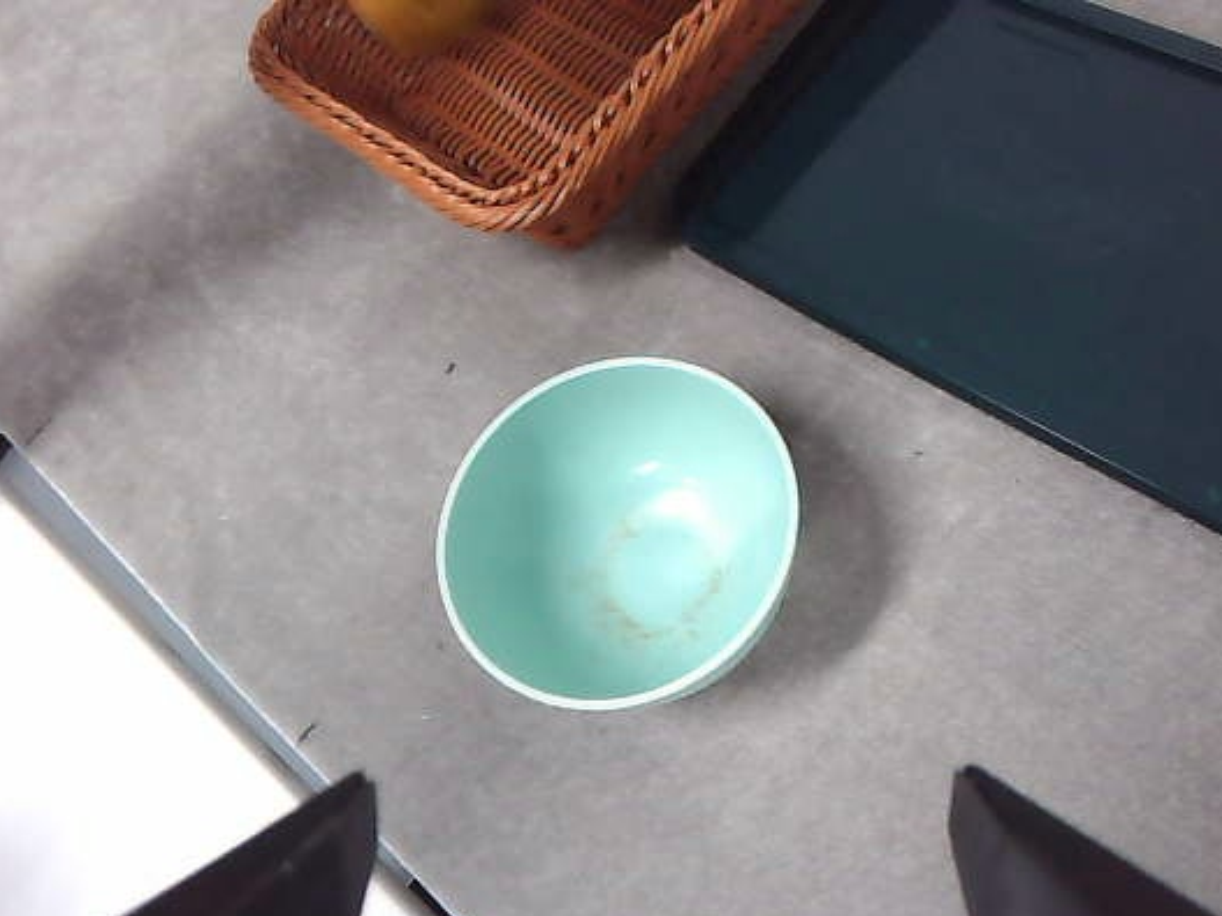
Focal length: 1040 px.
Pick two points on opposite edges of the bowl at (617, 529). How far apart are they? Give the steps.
Physical size ~ 12.0 cm
Edges: (437, 534), (798, 534)
Apparent size = 798 - 437 = 361 px
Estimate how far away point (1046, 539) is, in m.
0.348
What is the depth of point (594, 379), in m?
0.356
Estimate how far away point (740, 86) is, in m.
0.453
